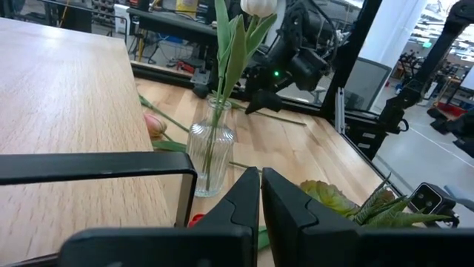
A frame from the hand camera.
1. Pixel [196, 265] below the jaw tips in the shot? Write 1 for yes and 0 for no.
1
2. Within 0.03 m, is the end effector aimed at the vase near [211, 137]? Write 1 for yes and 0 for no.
0
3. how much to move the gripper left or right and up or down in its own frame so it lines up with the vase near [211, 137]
left: 0.048 m, down: 0.056 m
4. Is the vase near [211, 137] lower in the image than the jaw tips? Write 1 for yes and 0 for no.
0
